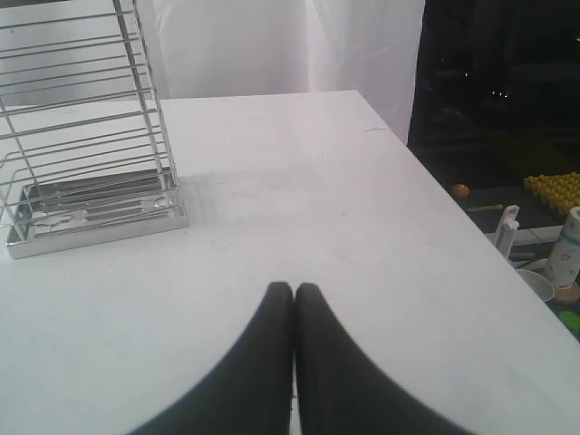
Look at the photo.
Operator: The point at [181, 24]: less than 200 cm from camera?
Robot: Yes
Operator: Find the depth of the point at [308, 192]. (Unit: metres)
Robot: 0.485 m
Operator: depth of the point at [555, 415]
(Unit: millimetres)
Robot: 275 mm
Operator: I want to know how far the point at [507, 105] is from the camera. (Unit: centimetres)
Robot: 169.7 cm
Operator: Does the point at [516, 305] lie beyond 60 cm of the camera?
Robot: No
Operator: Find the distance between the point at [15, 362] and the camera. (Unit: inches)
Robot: 12.2 in
